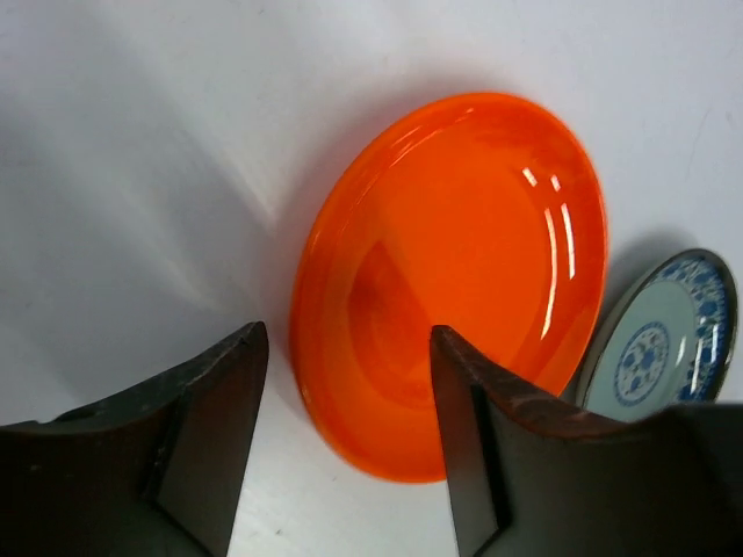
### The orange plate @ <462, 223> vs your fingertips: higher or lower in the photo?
In the photo, the orange plate @ <462, 223> appears higher than the fingertips.

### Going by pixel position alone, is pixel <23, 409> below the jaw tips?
Yes.

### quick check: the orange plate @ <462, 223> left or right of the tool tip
The answer is right.

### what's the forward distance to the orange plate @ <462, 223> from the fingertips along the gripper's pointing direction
About 4.8 cm.

